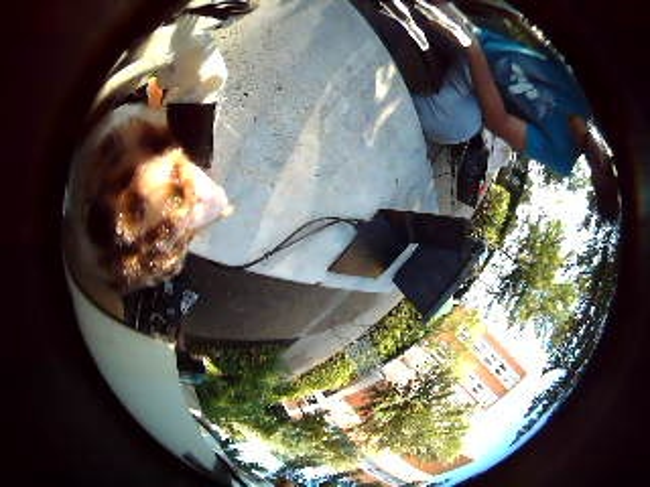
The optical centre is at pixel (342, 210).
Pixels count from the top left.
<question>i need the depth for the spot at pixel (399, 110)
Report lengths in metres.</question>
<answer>approx. 0.298 metres</answer>
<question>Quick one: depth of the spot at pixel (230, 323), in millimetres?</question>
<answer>approx. 1069 millimetres</answer>
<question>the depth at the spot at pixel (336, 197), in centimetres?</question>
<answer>approx. 33.7 centimetres</answer>
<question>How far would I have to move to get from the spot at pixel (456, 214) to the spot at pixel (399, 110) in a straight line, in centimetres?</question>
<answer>approx. 288.8 centimetres</answer>
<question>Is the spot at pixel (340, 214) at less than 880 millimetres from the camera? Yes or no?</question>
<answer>yes</answer>
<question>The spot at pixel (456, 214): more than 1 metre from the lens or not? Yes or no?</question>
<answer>yes</answer>
